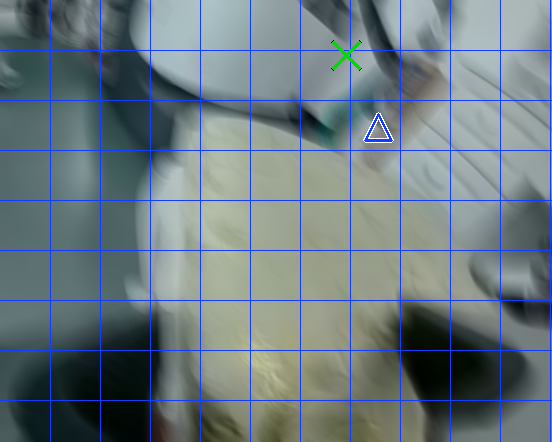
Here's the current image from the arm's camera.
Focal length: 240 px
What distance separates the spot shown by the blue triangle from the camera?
30.1 inches
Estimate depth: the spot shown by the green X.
33.3 inches
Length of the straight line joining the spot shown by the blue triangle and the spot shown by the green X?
15.1 inches
